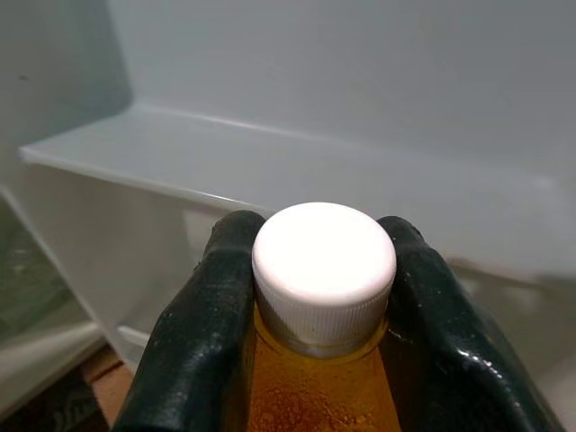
- Please compare point (490, 316) and point (117, 30) and say which is nearer to the camera.
- point (490, 316)
- Give me the direct distance from point (22, 175) to point (190, 94). Answer in cm. No need to be exact.
- 11 cm
- Depth estimate for point (40, 161), please. Answer in cm. No need to be exact.
- 21 cm
